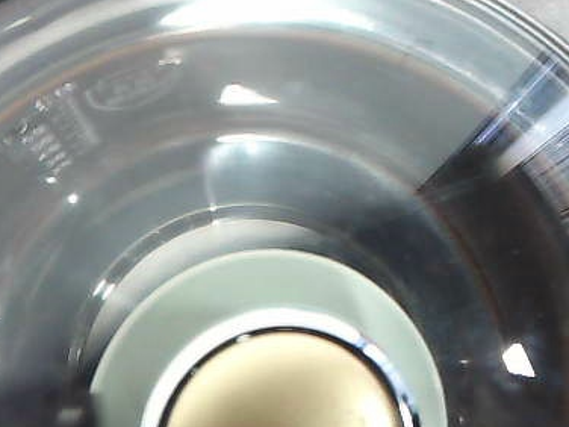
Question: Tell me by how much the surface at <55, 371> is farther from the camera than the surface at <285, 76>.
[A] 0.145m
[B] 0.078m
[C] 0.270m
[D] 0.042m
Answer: D

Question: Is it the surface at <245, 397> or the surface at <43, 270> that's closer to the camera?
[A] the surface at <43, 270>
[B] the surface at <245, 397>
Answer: B

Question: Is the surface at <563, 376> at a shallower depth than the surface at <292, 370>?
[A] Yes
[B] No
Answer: B

